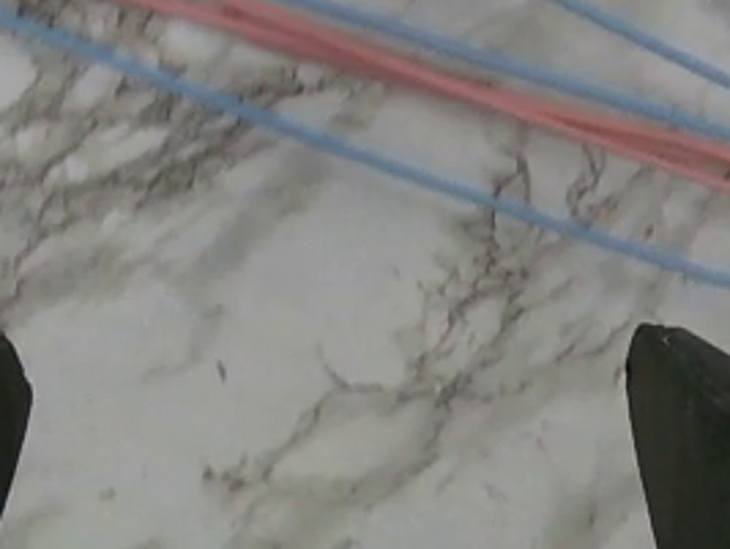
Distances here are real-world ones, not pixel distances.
Input: What is the direct line distance between point <460, 200> and point <138, 361>? A rough figure will do. Tell me briefly.
Output: 5 in or so.
Input: Point <370, 50> to point <170, 315>, how far? A rough figure will do. Tell me briefly.
Output: ~4 in
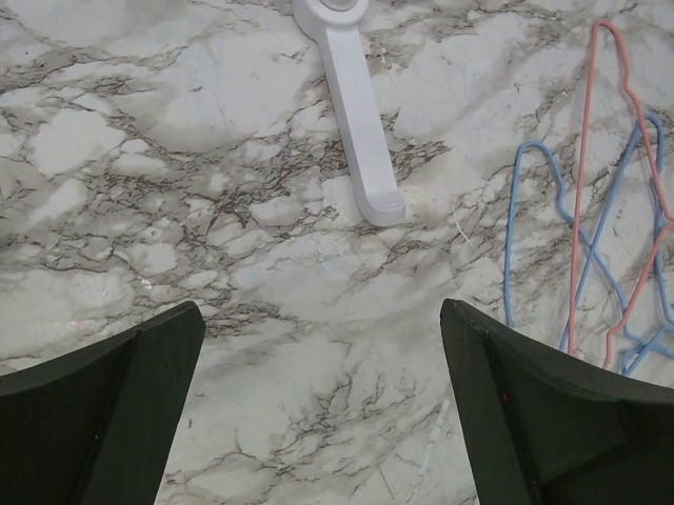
Input: What is the direct line distance between point <33, 180> and point <295, 45>? A rough figure will do. Tell me briefly.
Output: 8 in or so.
Input: Point <131, 334> to point <297, 463>, how far? A rough figure will do. Tell me briefly.
Output: ~9 in
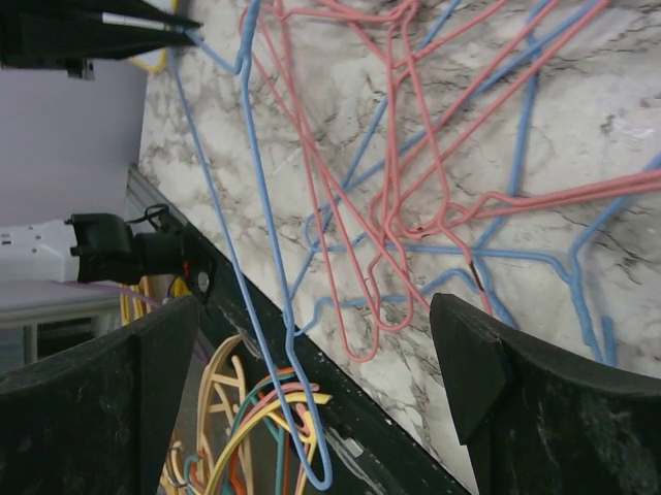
Input: What is the direct line distance between point <219, 239> and point <422, 102>? A rough figure will do. Tell me briefly.
Output: 13 in or so.
Input: Point <115, 475> to point <258, 88>, how far? A rough figure will do. Tell me briefly.
Output: ~17 in
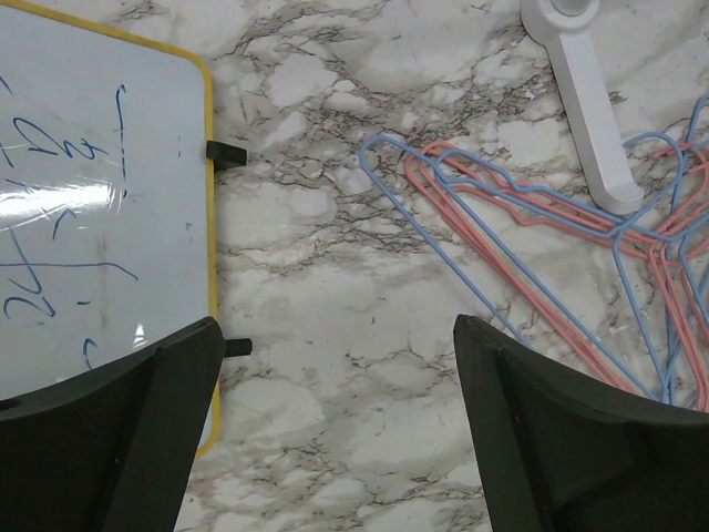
Input: What is the direct line distance between point <645, 32> and point <439, 320>? A rough figure will do. Tell me briefly.
Output: 13 in or so.
Input: Point <581, 149> to point <362, 227>, how far? A rough figure will do. Tell me briefly.
Output: ~8 in
